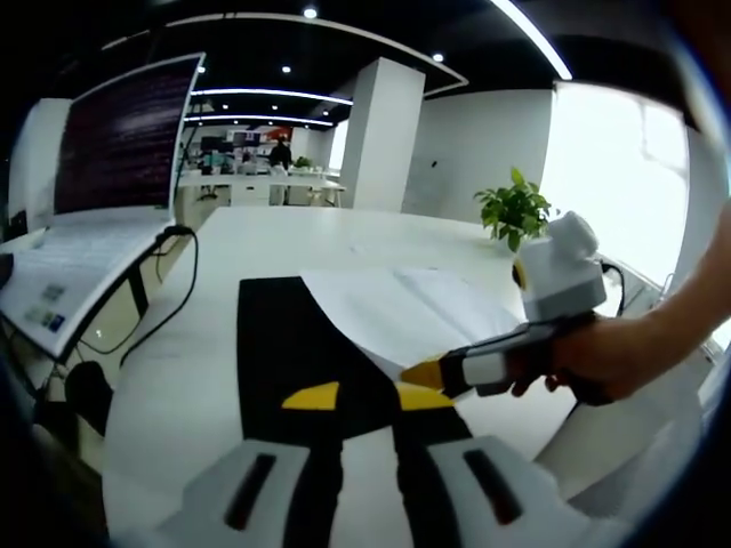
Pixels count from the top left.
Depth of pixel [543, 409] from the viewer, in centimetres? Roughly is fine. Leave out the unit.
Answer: 21
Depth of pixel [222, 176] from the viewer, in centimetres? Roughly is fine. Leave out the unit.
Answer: 245
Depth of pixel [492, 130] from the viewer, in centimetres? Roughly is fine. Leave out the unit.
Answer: 246
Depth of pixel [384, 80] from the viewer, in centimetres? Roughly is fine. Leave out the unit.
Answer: 231
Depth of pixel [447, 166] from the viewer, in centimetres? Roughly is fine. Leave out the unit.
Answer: 323
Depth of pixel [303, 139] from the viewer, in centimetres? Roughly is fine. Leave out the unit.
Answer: 608
